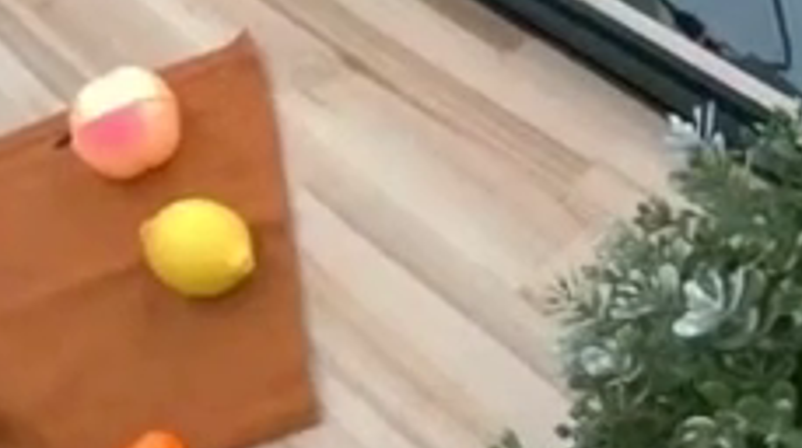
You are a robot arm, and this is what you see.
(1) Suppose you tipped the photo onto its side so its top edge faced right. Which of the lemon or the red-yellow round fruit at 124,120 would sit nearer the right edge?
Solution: the red-yellow round fruit
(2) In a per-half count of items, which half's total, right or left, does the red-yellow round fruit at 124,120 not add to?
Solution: right
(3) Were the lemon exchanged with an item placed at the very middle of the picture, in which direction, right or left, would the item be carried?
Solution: left
